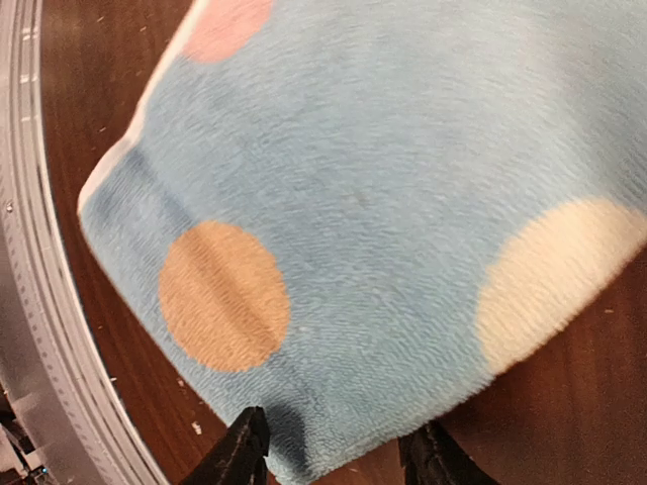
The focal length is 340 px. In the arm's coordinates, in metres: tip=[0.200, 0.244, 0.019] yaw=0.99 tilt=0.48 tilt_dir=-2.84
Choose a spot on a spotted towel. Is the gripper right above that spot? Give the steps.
Spotted towel: pixel (356, 202)
Where the gripper would land: (334, 423)
Error right in the picture ≈ 0.008 m
Error up in the picture ≈ 0.065 m
Picture right, in the arm's axes = (cos(yaw), sin(yaw)) = (cos(0.99), sin(0.99)) = (0.549, 0.836)
Picture up, in the arm's axes = (-sin(yaw), cos(yaw)) = (-0.836, 0.549)
Move = error right × picture right + error up × picture up = 0.008 × (0.549, 0.836) + 0.065 × (-0.836, 0.549) = (-0.050, 0.042) m
Target = tip + move = (0.200, 0.244) + (-0.050, 0.042) = (0.150, 0.286) m
Distance to move = √((-0.050)² + 0.042²) = 0.065 m
Lined up (within 0.02 m)? 0.065 ≥ 0.02, so no
